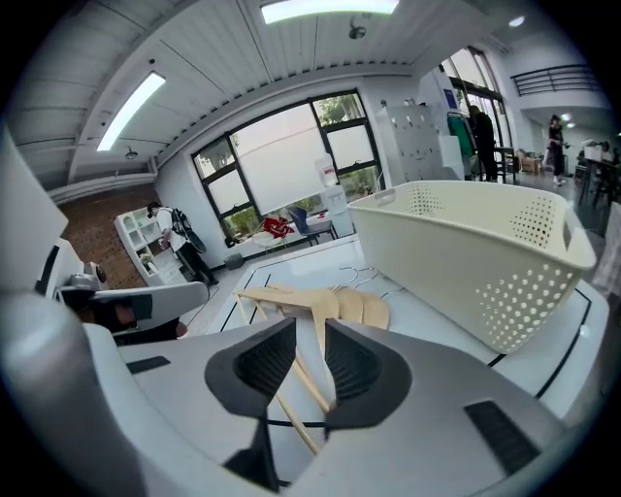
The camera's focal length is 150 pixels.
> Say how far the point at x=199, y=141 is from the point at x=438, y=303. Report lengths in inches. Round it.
~144 in
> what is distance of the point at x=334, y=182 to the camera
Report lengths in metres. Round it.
~2.19 m
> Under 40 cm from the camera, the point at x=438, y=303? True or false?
true
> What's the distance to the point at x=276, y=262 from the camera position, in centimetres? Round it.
~50 cm
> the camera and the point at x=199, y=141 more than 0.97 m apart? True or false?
true
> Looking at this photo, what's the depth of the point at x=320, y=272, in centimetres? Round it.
~37 cm
